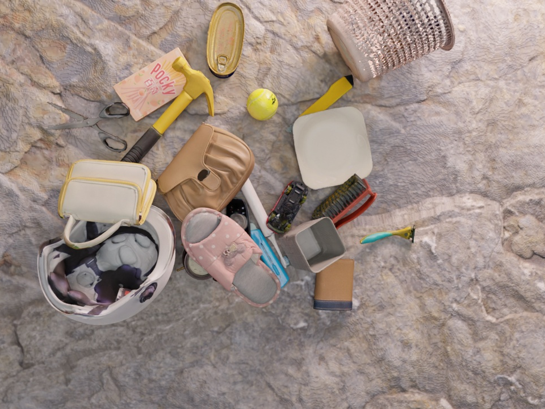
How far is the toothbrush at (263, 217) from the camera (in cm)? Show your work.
Edge pixels: (244, 183), (286, 267)
Physical size parallel to the image plane ≈ 20.3 cm
Size in the image = √((286 − 244)² + (267 − 183)²) = 94 px
Focal length ≈ 520 px
Distance = focal length × physical size / size in the image = 520 × 20.3 / 94 = 112.3 cm
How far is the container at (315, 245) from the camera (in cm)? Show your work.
Edge pixels: (289, 260), (337, 231)
Physical size parallel to the image plane ≈ 11.8 cm
Size in the image = √((337 − 289)² + (260 − 231)²) = 56 px
Distance = focal length × physical size / size in the image = 520 × 11.8 / 56 = 109.6 cm
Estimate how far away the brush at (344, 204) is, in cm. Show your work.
Edge pixels: (311, 219), (357, 175)
Physical size parallel to the image plane ≈ 13.6 cm
Size in the image = √((357 − 311)² + (219 − 175)²) = 64 px
Distance = focal length × physical size / size in the image = 520 × 13.6 / 64 = 110.5 cm
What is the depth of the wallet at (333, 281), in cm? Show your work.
Edge pixels: (340, 259), (340, 310)
Physical size parallel to the image plane ≈ 11.4 cm
Size in the image = 310 − 259 = 51 px
Distance = focal length × physical size / size in the image = 520 × 11.4 / 51 = 116.2 cm
